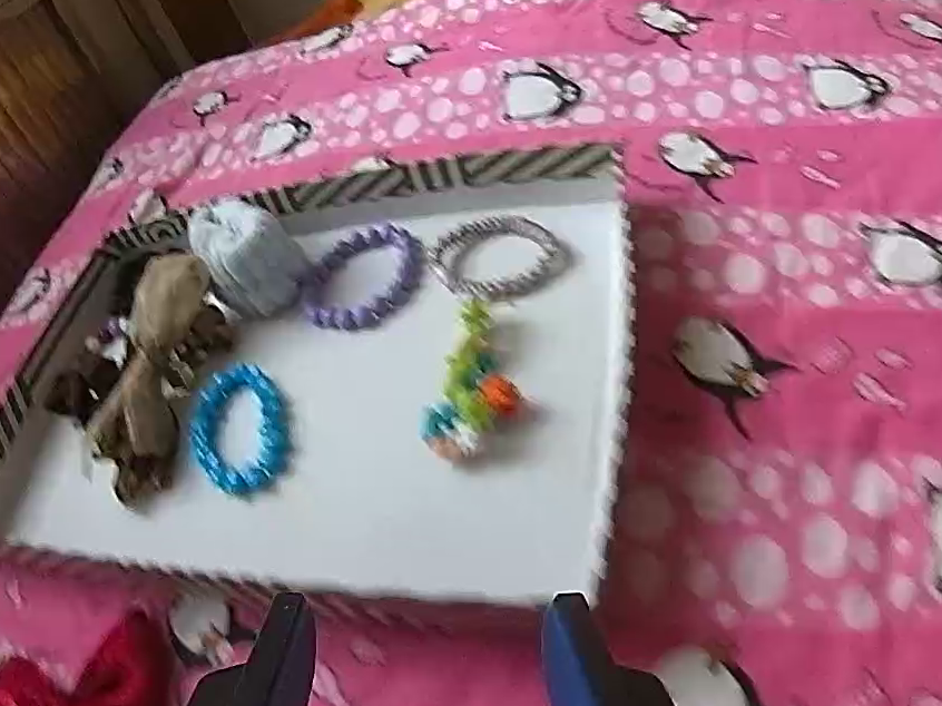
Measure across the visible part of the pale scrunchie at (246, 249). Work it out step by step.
Physical size ≈ 4.3 cm
Edge pixels: (212, 276), (286, 232)
Apparent size = √((286 - 212)² + (276 - 232)²) = 86 px
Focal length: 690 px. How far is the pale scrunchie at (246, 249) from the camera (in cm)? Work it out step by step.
Depth = focal length × physical size / apparent size = 690 × 4.3 / 86 = 34.5 cm
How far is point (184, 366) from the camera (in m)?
0.334
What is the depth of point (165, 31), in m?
0.726
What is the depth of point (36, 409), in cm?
36.0
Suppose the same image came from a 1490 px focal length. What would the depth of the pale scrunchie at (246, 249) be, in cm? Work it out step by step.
Depth = focal length × physical size / apparent size = 1490 × 4.3 / 86 = 74.5 cm
